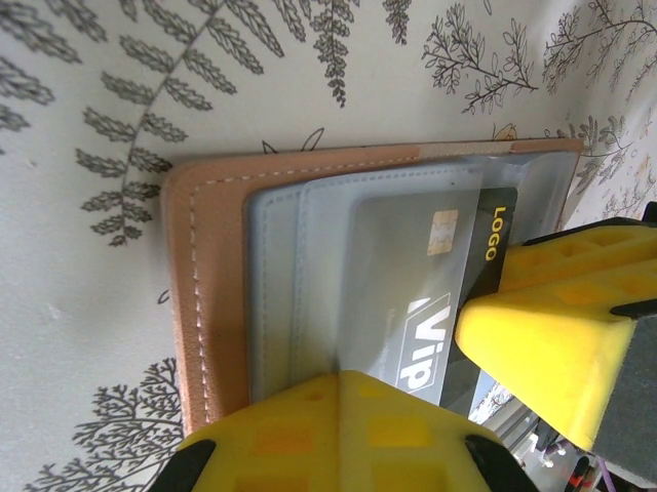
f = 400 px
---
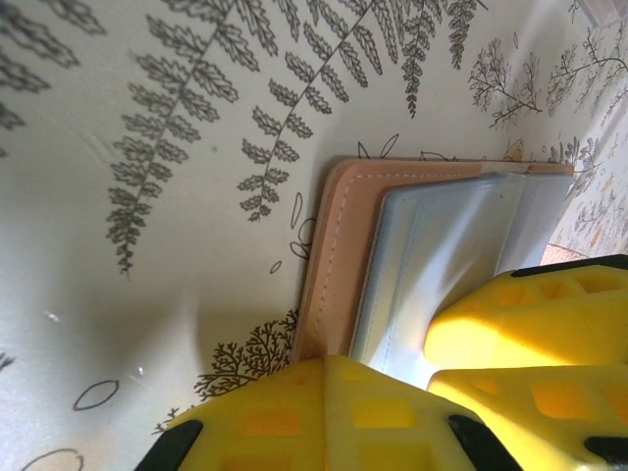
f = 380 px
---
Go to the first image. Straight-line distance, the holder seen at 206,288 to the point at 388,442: 4 cm.
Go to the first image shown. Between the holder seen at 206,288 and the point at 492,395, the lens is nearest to the holder seen at 206,288.
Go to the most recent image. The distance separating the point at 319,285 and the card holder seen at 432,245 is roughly 4 cm.
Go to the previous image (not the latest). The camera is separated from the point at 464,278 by 11 cm.
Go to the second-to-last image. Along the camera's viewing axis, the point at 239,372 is 8 cm out.
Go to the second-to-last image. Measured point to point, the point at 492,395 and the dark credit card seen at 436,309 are 13 cm apart.
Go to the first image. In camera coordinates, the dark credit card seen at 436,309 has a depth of 11 cm.
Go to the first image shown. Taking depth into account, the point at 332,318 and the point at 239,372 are 2 cm apart.
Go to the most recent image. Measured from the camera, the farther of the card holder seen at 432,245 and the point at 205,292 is the card holder seen at 432,245.
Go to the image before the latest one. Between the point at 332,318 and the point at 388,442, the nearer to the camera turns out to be the point at 388,442.
